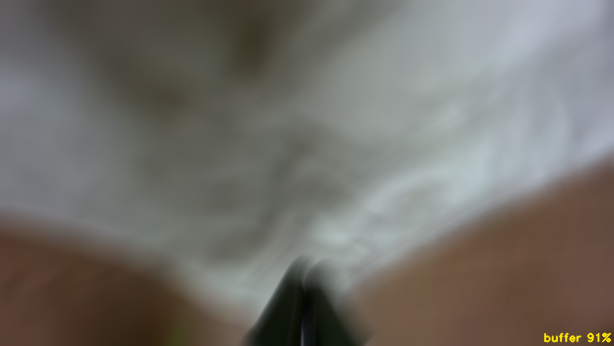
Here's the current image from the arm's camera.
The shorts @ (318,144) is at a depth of 0.165m.
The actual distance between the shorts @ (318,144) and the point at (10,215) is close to 0.183m.
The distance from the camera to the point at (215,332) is 0.271m.
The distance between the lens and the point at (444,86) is 0.150m.
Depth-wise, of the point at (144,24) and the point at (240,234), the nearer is the point at (144,24).
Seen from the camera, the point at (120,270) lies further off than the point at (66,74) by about 0.080m.
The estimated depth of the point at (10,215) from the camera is 0.179m.
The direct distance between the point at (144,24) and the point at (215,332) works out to 0.247m.
